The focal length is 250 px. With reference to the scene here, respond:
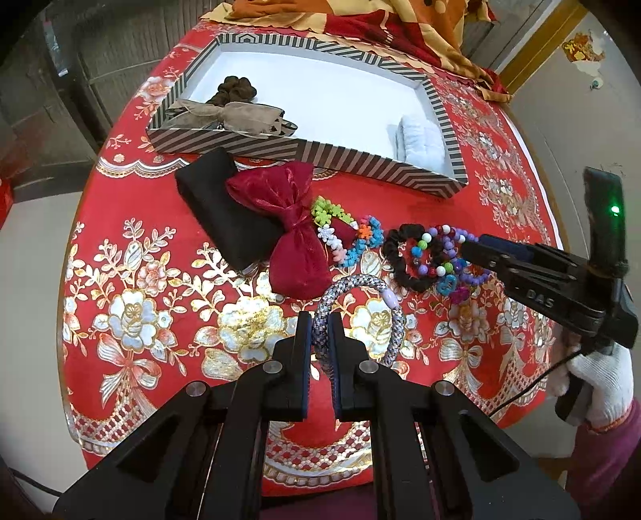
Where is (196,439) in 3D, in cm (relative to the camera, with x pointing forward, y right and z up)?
(4.9, -3.4, -5.0)

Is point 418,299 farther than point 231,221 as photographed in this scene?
Yes

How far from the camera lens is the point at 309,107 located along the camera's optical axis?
24.5cm

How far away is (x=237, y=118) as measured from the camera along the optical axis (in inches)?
7.12

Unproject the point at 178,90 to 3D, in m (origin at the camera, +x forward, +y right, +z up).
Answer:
(0.190, -0.152, 0.188)

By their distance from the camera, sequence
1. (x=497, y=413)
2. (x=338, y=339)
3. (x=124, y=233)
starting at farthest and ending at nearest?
(x=497, y=413) > (x=124, y=233) > (x=338, y=339)

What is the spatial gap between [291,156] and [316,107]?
0.313 feet

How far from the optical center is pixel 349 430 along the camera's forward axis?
168mm

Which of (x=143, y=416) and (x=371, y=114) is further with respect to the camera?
(x=371, y=114)

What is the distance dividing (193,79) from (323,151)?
202mm

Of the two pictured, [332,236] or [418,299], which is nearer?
[332,236]

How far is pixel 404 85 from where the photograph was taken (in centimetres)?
30.7

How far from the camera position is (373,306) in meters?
0.201

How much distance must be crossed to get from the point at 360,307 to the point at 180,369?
0.502 feet

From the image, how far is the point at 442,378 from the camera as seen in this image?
0.644 feet

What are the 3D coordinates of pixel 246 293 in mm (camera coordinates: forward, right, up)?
(183, -54, -25)

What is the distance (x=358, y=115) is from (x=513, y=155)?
14.36 inches

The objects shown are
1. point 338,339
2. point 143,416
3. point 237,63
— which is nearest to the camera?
point 338,339

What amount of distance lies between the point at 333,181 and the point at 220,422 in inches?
8.35

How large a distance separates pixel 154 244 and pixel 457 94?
576 mm

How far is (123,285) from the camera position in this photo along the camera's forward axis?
0.524ft

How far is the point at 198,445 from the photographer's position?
50 millimetres

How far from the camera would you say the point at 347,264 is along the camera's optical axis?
195 mm
